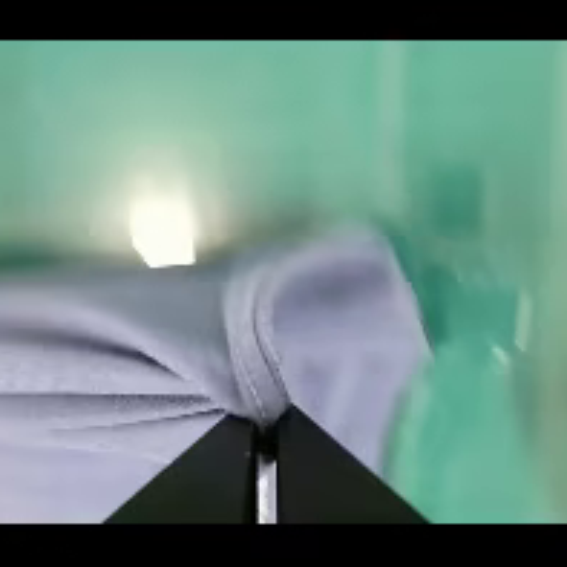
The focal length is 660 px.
**Question:** Is the gap between the camera and pixel (225, 459) smaller than 20 cm? Answer yes or no.
**Answer:** Yes.

**Question:** Q: distance between pixel (289, 467) and pixel (200, 453)?
**Answer:** I get 1.8 cm.

**Question:** How far does pixel (211, 450) lie from the point of view of this shot?
**Answer:** I'd say 13.0 cm.

**Question:** depth of pixel (200, 453)
**Answer:** The depth is 12.9 cm.

**Question:** Guess how far pixel (289, 467) is from the lens.
**Answer:** I'd say 12.6 cm.

